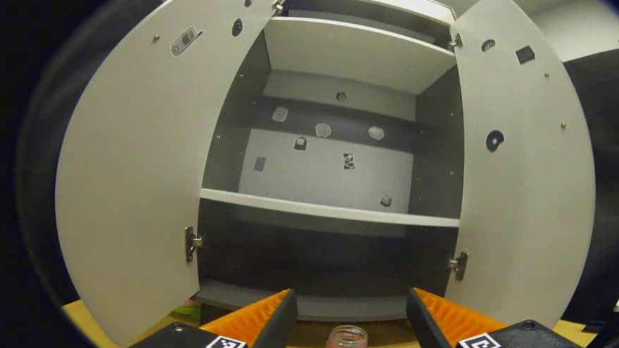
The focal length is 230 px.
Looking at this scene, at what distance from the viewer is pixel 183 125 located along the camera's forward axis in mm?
267

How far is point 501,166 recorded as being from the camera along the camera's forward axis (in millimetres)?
237

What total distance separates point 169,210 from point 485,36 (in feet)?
2.05

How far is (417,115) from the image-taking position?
0.58 metres

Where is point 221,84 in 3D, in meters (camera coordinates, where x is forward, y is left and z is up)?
(0.346, 0.161, 0.175)

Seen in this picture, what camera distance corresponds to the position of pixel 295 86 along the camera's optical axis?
0.59 metres

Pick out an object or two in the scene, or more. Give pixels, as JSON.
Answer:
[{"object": "bare shelf", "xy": [327, 209]}]

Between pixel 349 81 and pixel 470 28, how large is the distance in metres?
0.37

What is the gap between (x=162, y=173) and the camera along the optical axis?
234mm

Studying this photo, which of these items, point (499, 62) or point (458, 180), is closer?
point (499, 62)

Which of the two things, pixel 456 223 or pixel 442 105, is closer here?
pixel 456 223

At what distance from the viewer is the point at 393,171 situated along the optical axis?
0.59 metres

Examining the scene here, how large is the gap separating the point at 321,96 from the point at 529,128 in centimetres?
50.8

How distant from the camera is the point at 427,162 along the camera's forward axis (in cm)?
49.6

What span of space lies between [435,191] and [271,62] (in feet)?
1.93

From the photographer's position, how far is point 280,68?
596mm

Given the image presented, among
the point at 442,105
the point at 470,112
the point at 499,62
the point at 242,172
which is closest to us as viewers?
the point at 499,62

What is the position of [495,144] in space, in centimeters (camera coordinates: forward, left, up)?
(25.4, -27.9, 5.7)
